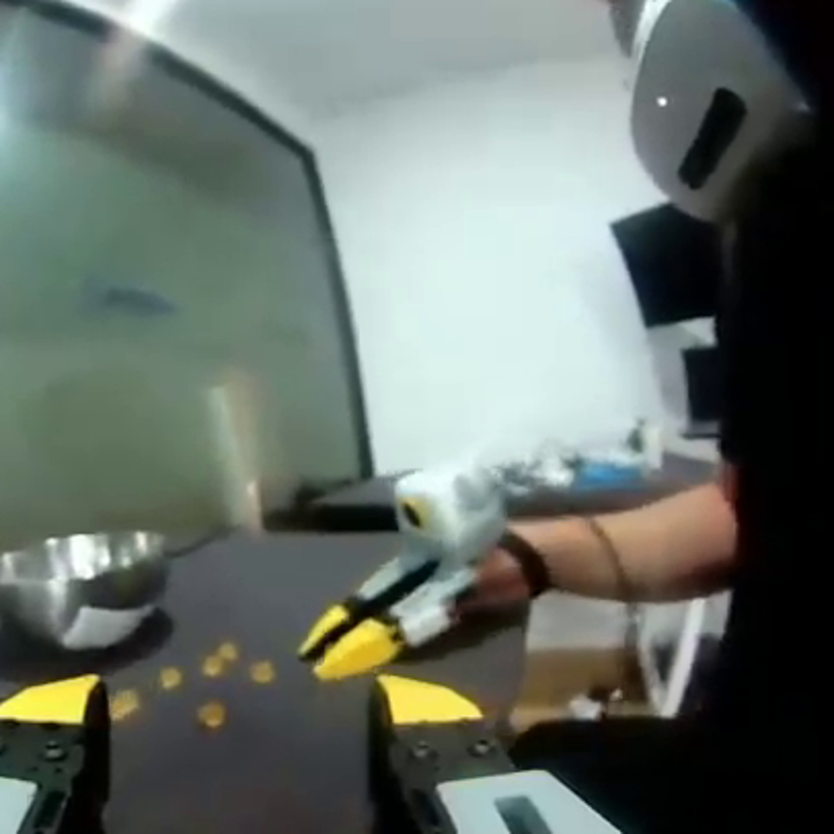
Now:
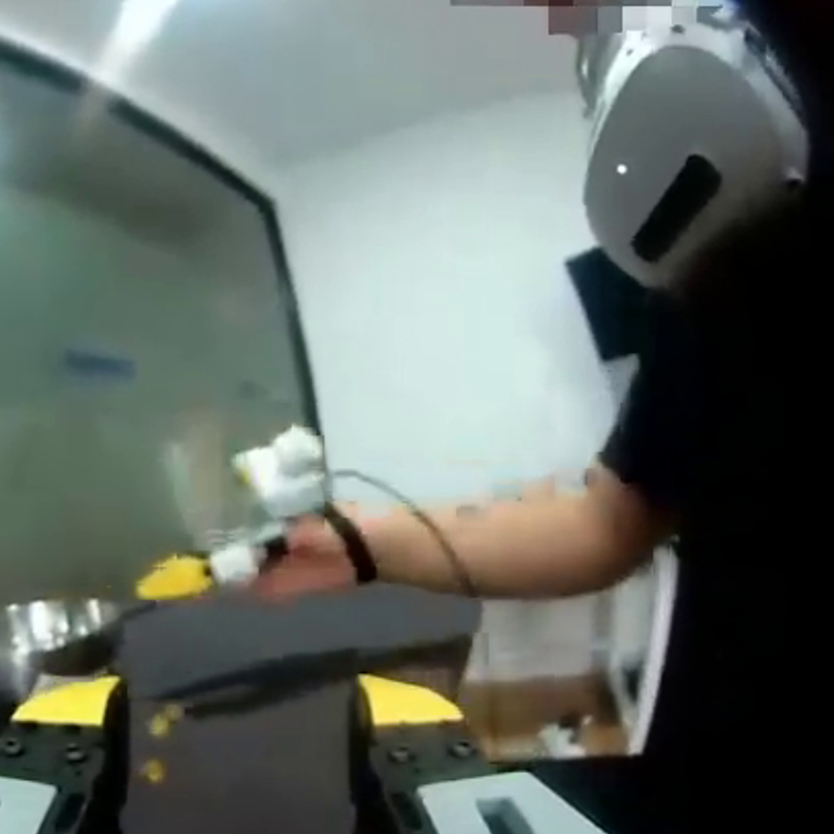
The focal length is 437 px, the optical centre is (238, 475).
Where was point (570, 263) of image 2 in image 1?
[614, 226]
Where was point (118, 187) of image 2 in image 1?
[153, 133]
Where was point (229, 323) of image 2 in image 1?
[269, 268]
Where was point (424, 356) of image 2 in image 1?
[467, 308]
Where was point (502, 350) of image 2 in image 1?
[546, 306]
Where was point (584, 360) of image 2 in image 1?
[630, 323]
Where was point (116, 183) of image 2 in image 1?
[151, 129]
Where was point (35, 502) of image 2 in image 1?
[72, 443]
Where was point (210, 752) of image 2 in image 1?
[263, 698]
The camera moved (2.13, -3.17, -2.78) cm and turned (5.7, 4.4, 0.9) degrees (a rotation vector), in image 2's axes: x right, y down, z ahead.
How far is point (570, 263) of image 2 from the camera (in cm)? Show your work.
Same point in image 1: (614, 226)
Lens distortion: too large to triangulate
Depth ~ 95.7 cm
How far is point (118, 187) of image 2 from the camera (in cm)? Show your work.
Same point in image 1: (153, 133)
Lens distortion: too large to triangulate
Depth ~ 107.3 cm
